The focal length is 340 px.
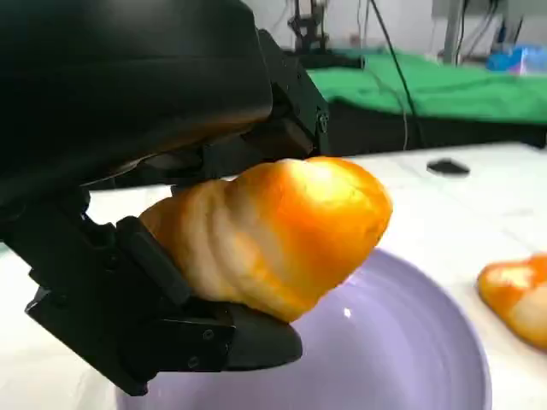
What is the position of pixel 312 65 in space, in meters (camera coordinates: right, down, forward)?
(0.072, -0.296, 0.701)

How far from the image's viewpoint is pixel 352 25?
47.34 inches

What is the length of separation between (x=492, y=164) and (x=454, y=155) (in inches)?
2.08

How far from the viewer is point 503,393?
7.15 inches

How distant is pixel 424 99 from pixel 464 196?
0.562ft

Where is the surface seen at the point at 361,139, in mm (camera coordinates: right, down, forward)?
(124, -99, 497)

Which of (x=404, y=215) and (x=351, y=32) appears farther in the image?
(x=351, y=32)

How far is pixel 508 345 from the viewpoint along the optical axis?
0.209 metres

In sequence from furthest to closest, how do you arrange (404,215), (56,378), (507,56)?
(507,56) → (404,215) → (56,378)

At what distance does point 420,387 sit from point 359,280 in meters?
0.085

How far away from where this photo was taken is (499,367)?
19.5cm

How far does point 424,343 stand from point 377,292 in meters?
0.048

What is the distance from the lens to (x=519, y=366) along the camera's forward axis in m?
0.196

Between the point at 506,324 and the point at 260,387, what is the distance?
0.168 meters

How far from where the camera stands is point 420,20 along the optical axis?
3.976 feet

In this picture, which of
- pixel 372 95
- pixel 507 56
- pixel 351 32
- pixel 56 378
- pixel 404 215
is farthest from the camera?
pixel 351 32

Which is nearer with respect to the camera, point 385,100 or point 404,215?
point 404,215

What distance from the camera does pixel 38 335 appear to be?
22.5 centimetres

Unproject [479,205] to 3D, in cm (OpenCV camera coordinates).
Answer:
(22.5, -0.1, 37.2)

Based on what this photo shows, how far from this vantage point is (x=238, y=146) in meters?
0.443

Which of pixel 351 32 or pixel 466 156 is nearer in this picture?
pixel 466 156

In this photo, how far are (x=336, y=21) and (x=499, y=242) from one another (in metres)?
1.123

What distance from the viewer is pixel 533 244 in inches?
12.00
